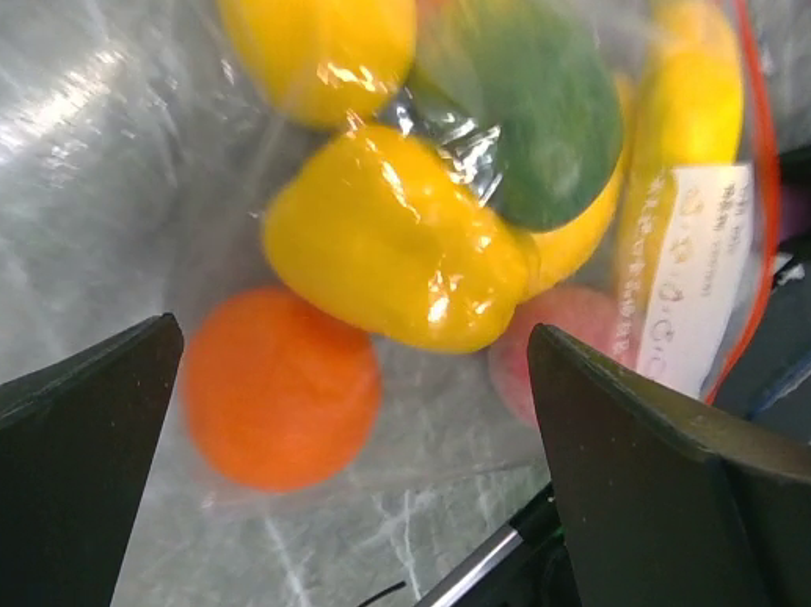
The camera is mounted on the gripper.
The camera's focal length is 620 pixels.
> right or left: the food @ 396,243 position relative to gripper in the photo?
Right
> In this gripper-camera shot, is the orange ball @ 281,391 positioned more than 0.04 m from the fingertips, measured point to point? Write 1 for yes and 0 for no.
1
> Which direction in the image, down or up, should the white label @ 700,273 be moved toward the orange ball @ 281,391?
Down
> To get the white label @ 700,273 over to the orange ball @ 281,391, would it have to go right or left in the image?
Left
